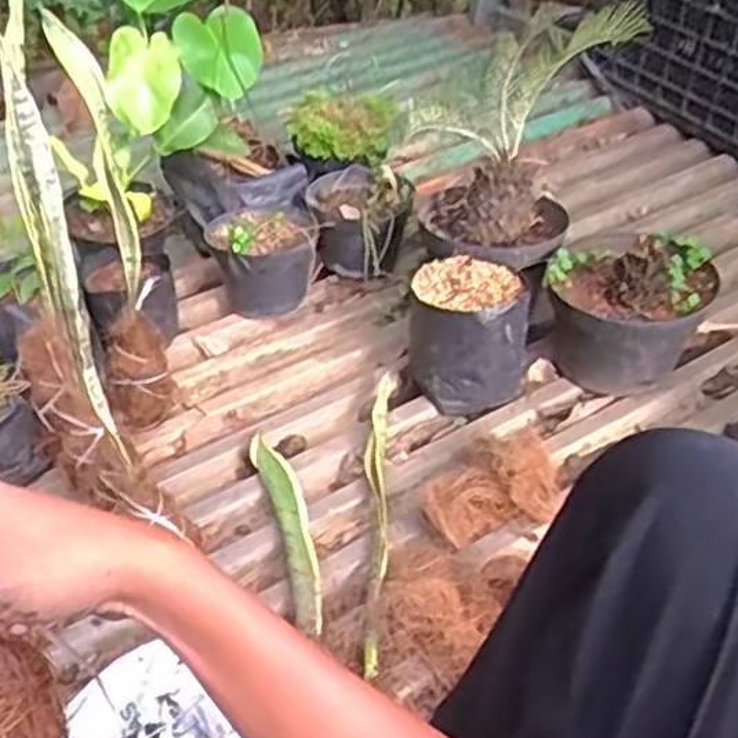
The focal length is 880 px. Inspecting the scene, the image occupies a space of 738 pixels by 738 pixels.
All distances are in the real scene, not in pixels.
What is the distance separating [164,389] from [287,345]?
0.21 meters

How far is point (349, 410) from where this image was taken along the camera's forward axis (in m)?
1.19

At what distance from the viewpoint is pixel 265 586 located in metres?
0.97

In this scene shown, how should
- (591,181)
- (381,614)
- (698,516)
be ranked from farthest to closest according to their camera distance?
(591,181)
(381,614)
(698,516)

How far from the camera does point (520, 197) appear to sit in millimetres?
1279

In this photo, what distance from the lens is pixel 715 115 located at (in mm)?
1846

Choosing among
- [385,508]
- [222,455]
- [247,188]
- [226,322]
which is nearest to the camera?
[385,508]

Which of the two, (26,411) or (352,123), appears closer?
(26,411)

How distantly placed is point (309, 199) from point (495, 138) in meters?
0.33

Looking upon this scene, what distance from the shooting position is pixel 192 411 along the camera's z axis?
1.17 meters

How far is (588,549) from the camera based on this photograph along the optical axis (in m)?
0.42

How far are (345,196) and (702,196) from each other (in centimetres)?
70.1

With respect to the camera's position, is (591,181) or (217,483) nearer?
(217,483)

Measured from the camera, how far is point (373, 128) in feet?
4.88

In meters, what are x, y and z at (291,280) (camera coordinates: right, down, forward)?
(-0.114, -0.124, 1.288)

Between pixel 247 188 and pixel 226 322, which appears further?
pixel 247 188

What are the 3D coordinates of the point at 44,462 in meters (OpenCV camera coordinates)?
(-0.397, 0.114, 1.047)

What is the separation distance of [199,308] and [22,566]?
106.1 cm

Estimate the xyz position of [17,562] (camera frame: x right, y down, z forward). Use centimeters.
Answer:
(-15.5, 8.4, 37.0)

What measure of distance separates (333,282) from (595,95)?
0.94 meters

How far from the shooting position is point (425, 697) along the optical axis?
0.86m

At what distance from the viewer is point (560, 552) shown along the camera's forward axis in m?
0.44

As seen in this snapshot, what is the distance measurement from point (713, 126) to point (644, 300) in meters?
0.84
